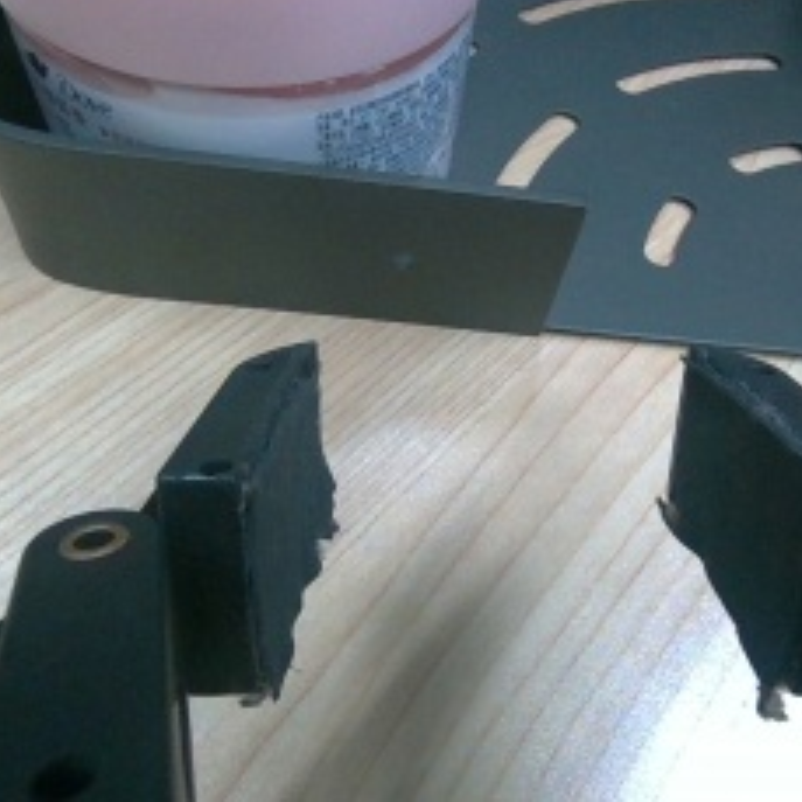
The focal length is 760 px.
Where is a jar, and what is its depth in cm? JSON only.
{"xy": [253, 57], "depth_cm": 11.9}
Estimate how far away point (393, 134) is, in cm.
14.5
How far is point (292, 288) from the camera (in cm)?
16.0
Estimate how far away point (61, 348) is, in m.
0.156
